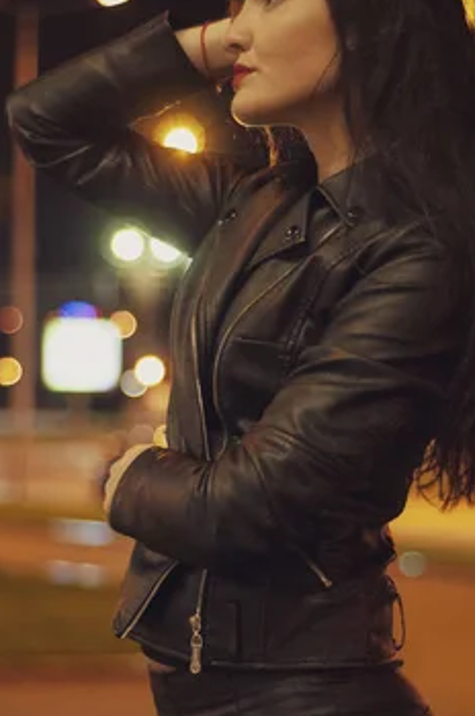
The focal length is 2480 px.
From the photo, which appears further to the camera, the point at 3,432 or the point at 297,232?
the point at 3,432

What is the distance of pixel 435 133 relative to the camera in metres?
2.86

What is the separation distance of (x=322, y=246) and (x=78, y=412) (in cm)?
6724

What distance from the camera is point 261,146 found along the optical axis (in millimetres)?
3271

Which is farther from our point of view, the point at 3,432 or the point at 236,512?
the point at 3,432

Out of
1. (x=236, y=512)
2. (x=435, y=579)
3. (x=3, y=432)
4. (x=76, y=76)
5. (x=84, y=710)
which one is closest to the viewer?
(x=236, y=512)

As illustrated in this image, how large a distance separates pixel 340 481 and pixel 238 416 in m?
0.18

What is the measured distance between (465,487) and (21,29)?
32.6 metres

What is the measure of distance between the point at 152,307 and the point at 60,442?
11.3 ft

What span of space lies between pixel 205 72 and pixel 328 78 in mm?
422

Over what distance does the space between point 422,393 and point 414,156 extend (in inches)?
11.3

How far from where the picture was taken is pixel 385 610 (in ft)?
9.37

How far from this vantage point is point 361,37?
2.86 meters

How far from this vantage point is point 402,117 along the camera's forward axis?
2.85m

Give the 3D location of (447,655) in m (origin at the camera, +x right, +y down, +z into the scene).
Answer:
(1.37, 1.95, 16.17)

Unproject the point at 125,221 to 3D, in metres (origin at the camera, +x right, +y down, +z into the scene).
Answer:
(-0.15, -0.18, 3.34)

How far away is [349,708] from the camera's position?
9.14 ft

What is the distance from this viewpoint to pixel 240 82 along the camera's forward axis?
2.93m

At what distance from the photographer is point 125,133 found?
3302mm

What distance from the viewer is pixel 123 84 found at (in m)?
3.24

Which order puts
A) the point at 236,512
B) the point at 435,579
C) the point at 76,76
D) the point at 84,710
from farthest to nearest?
the point at 435,579 → the point at 84,710 → the point at 76,76 → the point at 236,512

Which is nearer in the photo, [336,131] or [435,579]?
[336,131]

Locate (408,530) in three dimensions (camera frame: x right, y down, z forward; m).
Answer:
(2.04, 2.06, 29.45)
